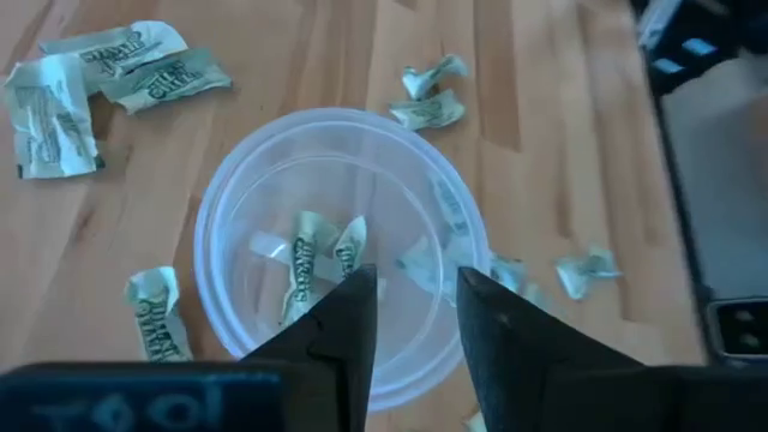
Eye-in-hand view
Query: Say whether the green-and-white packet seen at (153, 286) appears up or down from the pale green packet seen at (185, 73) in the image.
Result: down
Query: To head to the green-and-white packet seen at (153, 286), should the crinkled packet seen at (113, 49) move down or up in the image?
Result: down
